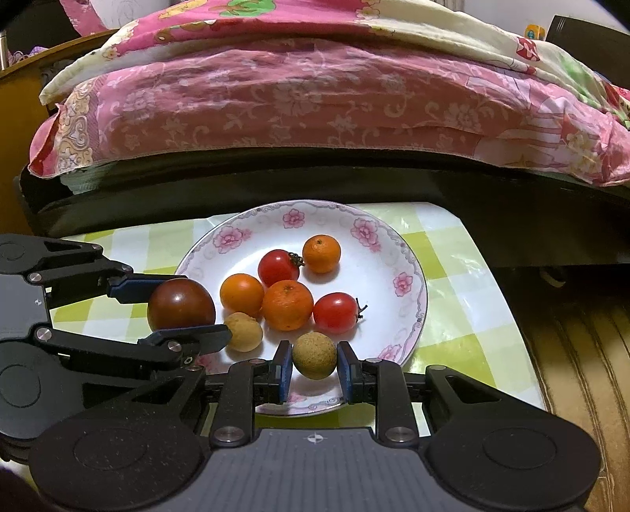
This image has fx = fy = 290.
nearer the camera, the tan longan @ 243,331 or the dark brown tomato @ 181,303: the dark brown tomato
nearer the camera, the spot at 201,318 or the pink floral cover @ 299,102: the spot at 201,318
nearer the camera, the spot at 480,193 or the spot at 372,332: the spot at 372,332
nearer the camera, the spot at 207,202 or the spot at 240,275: the spot at 240,275
